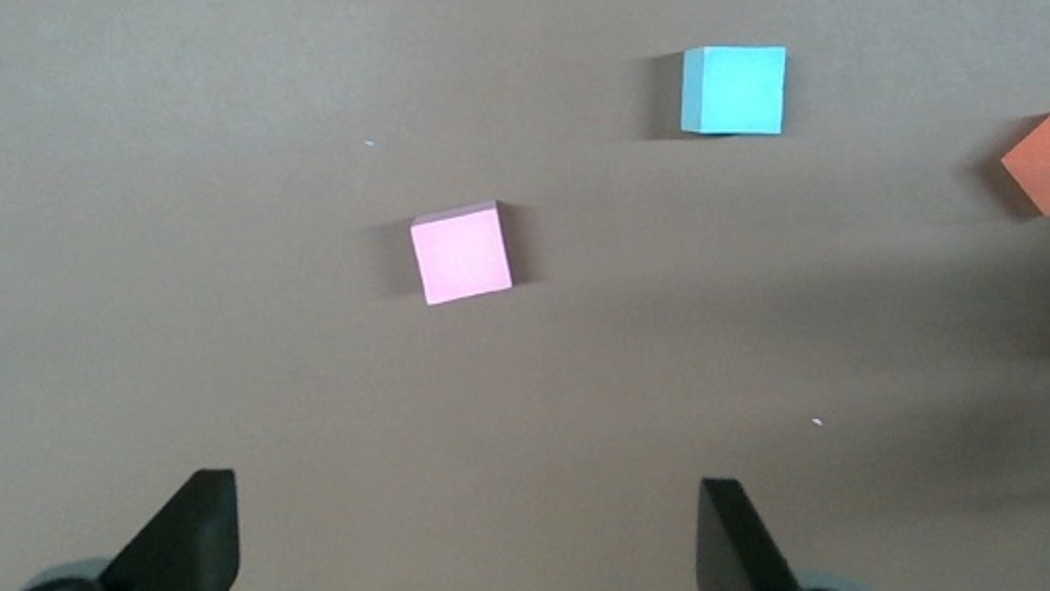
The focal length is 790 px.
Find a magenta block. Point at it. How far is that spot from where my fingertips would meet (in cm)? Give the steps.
Where the fingertips would meet: at (468, 517), depth ≈ 16.4 cm
Magenta block: at (460, 247), depth ≈ 57.0 cm
Ahead = object depth - fingertip depth = 57.0 - 16.4 = 40.6 cm
Right of the fingertips ≈ -3.2 cm
Down from the fingertips ≈ -4.3 cm
Distance = √(ahead² + right² + down²) = √(40.6² + (-3.2)² + (-4.3)²) = 41.0 cm
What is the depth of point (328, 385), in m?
0.643
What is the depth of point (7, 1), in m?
0.590
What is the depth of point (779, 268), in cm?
63.9
